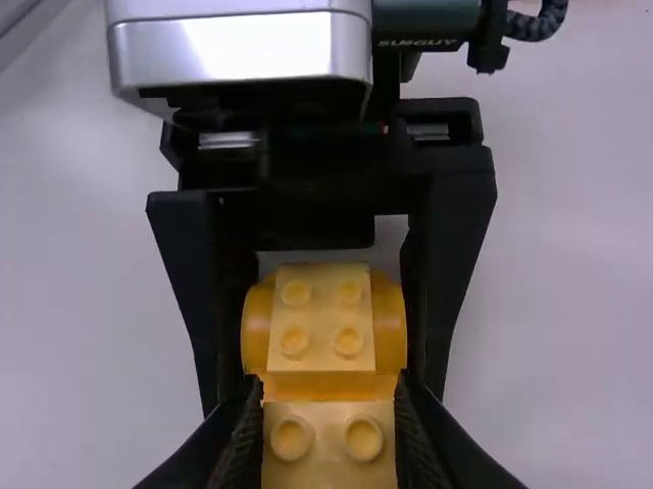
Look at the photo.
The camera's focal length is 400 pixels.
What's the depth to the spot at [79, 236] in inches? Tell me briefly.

It's 7.9 in away.

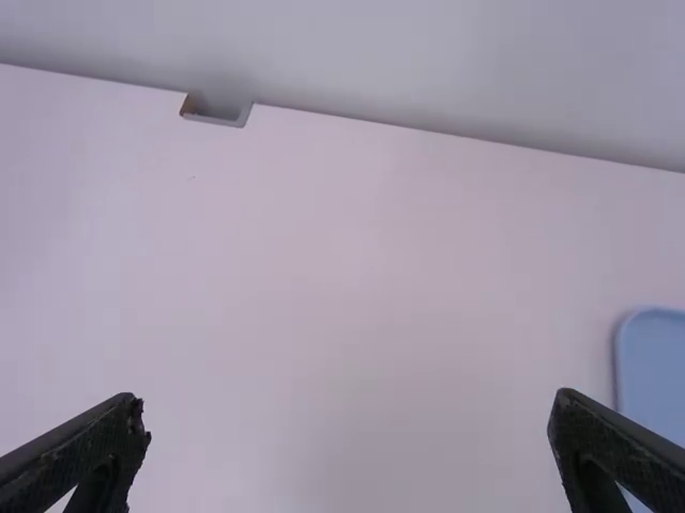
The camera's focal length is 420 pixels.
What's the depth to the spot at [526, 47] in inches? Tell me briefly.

It's 12.7 in away.

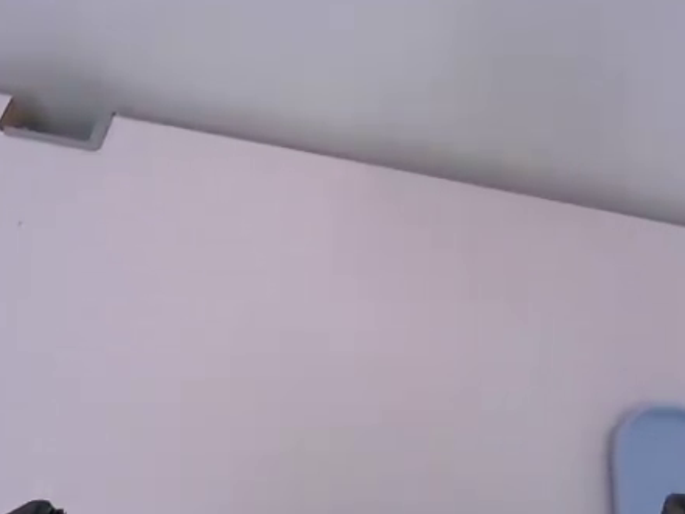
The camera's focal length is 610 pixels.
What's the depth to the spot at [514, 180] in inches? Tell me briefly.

It's 17.3 in away.

